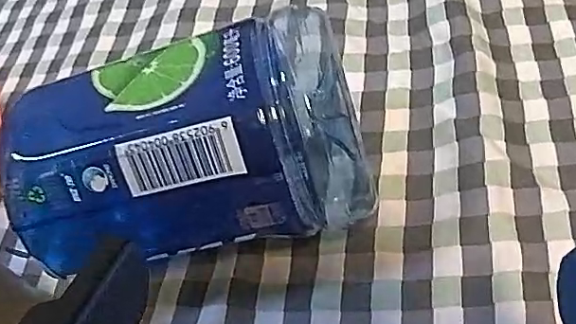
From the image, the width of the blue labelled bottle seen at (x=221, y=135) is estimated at 5.9 cm.
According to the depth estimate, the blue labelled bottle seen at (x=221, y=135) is 14.9 cm from the camera.
